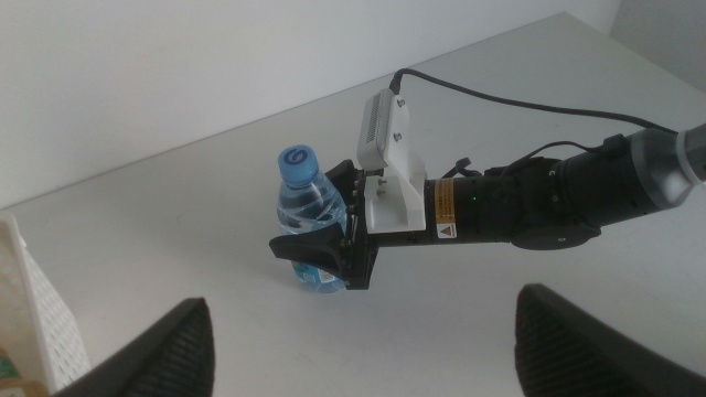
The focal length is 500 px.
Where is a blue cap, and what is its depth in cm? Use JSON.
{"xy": [298, 161], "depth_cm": 39.8}
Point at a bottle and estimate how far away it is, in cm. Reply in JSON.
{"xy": [310, 203], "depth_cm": 41.4}
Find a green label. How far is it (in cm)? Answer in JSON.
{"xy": [8, 371], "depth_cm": 44.1}
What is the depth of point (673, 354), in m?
0.452
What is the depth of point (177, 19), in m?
0.557
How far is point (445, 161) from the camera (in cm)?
63.0
